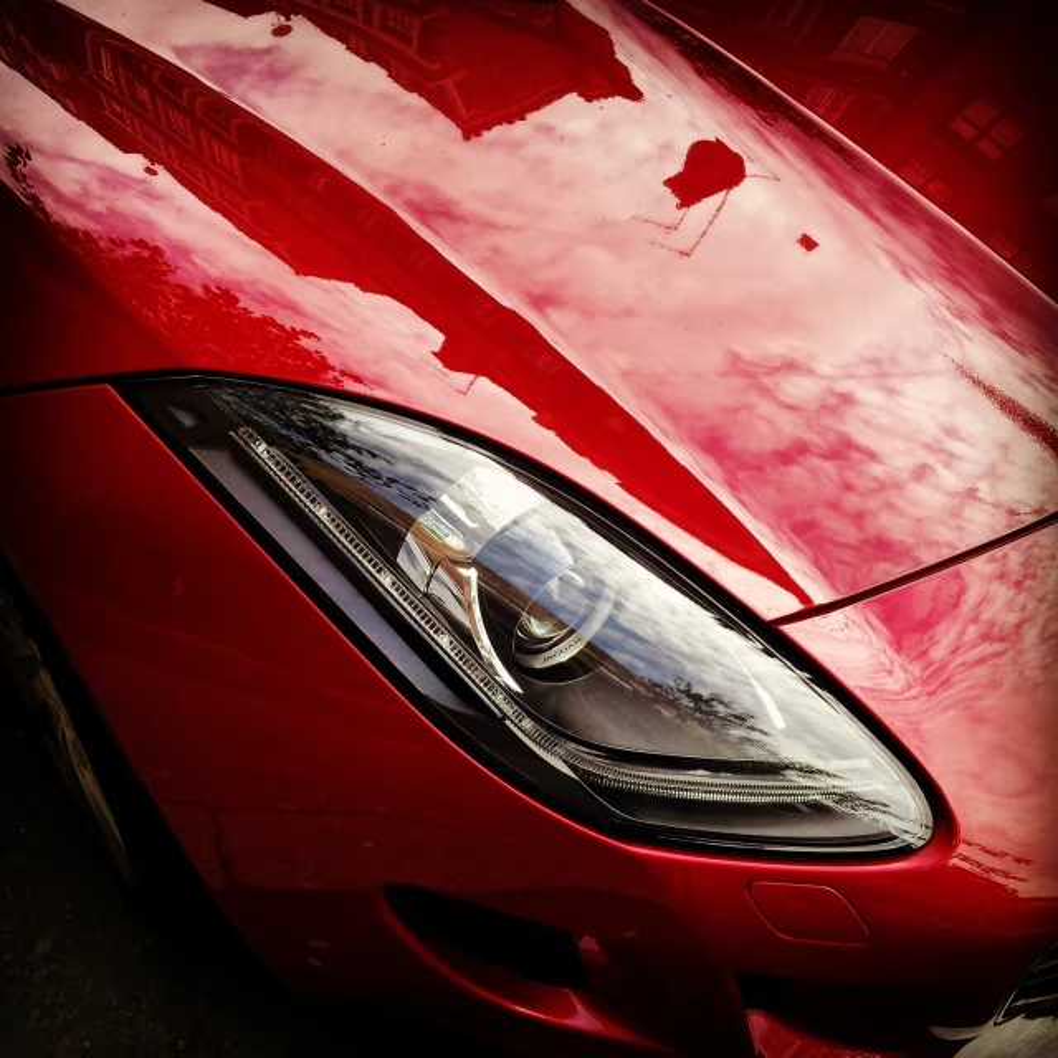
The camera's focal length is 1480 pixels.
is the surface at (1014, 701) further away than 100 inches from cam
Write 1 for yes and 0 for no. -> 0
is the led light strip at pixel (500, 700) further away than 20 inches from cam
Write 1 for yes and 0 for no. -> 1
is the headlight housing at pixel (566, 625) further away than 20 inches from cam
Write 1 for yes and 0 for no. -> 1
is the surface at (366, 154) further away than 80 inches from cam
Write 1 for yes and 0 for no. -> 0
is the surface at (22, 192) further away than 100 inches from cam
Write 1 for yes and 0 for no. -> 0
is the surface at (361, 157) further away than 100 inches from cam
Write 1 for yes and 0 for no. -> 0
